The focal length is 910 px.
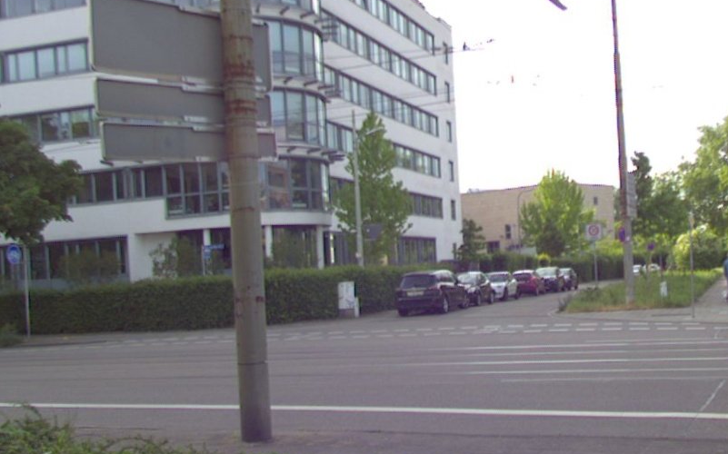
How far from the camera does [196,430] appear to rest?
11002 mm

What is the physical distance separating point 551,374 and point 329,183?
31356 mm

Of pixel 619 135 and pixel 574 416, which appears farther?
pixel 619 135

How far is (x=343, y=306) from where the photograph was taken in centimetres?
3426

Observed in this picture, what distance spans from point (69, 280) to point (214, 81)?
3411 centimetres

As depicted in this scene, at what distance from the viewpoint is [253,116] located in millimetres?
9484

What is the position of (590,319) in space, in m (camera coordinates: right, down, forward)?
(7.14, 2.83, 28.02)

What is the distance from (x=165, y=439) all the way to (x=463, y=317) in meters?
23.7

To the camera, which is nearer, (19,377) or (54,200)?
(19,377)

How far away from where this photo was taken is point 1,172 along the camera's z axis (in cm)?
3706

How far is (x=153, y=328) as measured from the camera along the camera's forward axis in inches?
1312

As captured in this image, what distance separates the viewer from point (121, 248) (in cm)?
5011

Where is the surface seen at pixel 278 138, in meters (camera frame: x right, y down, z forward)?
(-0.92, -0.94, 10.22)

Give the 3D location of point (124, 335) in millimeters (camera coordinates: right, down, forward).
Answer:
(-8734, 3888, 33897)

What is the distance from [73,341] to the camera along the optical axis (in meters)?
32.9

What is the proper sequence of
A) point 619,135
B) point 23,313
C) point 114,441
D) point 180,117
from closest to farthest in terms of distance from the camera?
1. point 180,117
2. point 114,441
3. point 619,135
4. point 23,313

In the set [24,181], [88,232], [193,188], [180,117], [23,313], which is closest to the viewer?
[180,117]

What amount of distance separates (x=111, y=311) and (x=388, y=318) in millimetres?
10306

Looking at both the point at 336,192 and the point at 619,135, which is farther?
the point at 336,192

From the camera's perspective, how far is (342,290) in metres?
34.3

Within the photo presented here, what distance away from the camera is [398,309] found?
33655 mm

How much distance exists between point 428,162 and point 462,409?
57.6 meters

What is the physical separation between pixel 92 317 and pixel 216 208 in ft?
40.6
